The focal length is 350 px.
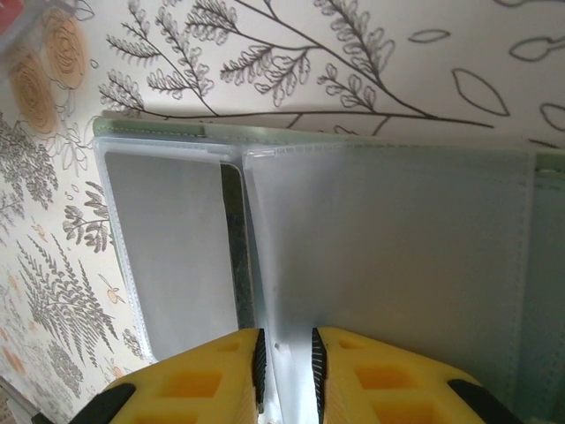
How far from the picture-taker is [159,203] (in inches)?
4.13

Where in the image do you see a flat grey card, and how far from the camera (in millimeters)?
(168, 257), 112 millimeters

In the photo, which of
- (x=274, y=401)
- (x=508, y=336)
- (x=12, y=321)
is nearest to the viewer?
(x=508, y=336)

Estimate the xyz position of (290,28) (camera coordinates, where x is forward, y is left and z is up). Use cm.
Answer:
(7.4, -0.1, 3.9)

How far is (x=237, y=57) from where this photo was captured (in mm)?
84

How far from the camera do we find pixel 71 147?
0.488 ft

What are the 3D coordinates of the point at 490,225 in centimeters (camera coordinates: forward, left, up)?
(6.1, -3.7, -0.2)

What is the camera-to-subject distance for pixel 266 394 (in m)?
0.115

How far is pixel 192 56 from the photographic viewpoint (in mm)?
92

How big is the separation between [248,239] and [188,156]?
27mm

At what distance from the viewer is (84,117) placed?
5.29 inches

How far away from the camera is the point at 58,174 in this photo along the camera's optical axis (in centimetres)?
16.6

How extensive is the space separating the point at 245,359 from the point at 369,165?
47 millimetres

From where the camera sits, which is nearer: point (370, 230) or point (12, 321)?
point (370, 230)

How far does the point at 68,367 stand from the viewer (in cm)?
27.8

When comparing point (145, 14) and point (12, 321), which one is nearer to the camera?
point (145, 14)
